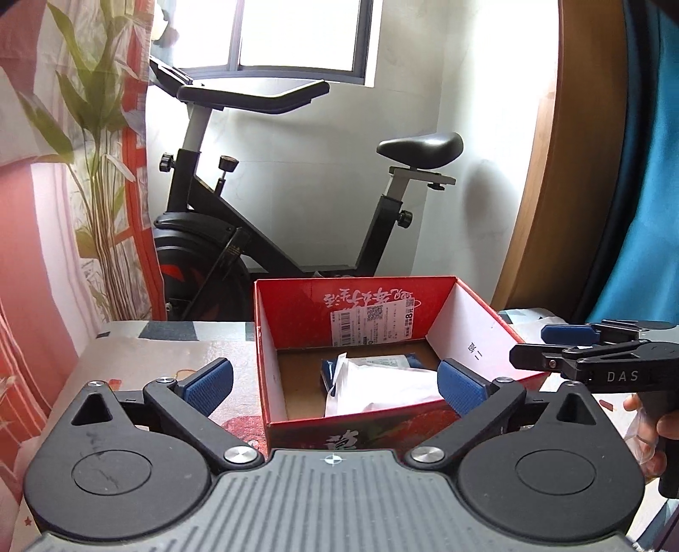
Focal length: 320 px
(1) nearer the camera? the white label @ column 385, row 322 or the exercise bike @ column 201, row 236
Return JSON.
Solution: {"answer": "white label"}
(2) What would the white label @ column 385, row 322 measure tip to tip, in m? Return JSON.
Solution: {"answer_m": 0.129}
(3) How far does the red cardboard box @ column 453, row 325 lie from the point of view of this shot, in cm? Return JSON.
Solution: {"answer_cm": 45.9}
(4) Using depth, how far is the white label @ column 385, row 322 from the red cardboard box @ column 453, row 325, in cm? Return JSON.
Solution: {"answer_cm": 10.6}
